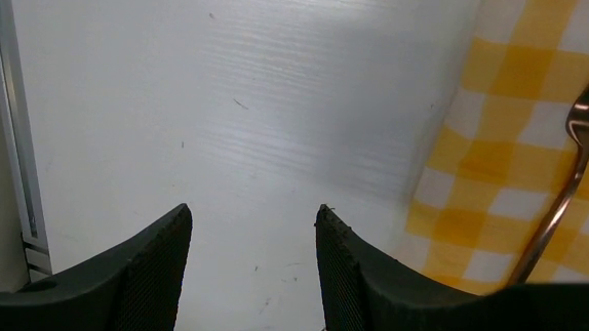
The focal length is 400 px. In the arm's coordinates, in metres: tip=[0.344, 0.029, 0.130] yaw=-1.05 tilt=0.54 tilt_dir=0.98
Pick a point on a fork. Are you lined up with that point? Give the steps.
Fork: at (580, 123)
Spot straight below the gripper: (307, 120)
Error right in the picture: about 0.145 m
Error up in the picture: about 0.012 m
Picture right, in the arm's axes = (cos(yaw), sin(yaw)) = (cos(-1.05), sin(-1.05)) = (0.498, -0.867)
Picture up, in the arm's axes = (-sin(yaw), cos(yaw)) = (0.867, 0.498)
Move = error right * picture right + error up * picture up = 0.145 * (0.498, -0.867) + 0.012 * (0.867, 0.498) = (0.083, -0.120) m
New position = tip + move = (0.344, 0.029) + (0.083, -0.120) = (0.427, -0.091) m
Length of the move = sqrt(0.083^2 + (-0.120)^2) = 0.146 m
Lined up (within 0.02 m)? 0.146 >= 0.02, so no
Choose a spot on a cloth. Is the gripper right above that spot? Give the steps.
Cloth: at (496, 171)
Spot straight below the gripper: (307, 120)
Error right in the picture: about 0.110 m
Error up in the picture: about -0.018 m
Picture right, in the arm's axes = (cos(yaw), sin(yaw)) = (cos(-1.05), sin(-1.05)) = (0.498, -0.867)
Picture up, in the arm's axes = (-sin(yaw), cos(yaw)) = (0.867, 0.498)
Move = error right * picture right + error up * picture up = 0.110 * (0.498, -0.867) + (-0.018) * (0.867, 0.498) = (0.039, -0.104) m
New position = tip + move = (0.344, 0.029) + (0.039, -0.104) = (0.383, -0.075) m
Length of the move = sqrt(0.039^2 + (-0.104)^2) = 0.111 m
Lined up (within 0.02 m)? 0.111 >= 0.02, so no
